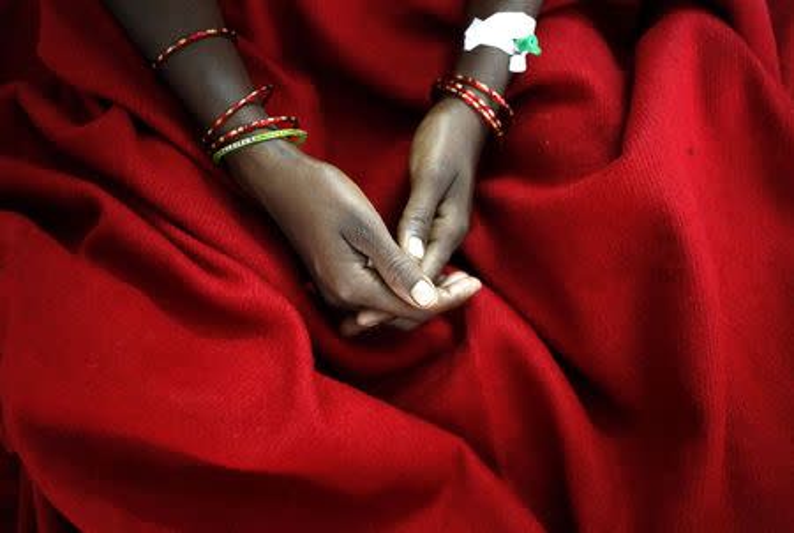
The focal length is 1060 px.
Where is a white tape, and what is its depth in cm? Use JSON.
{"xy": [501, 36], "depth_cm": 73.7}
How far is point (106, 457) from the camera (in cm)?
64.6
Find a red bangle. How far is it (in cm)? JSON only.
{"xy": [254, 127], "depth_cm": 71.0}
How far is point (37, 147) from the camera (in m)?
0.753
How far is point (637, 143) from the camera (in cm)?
67.1
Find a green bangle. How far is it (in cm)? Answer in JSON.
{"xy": [258, 140], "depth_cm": 70.5}
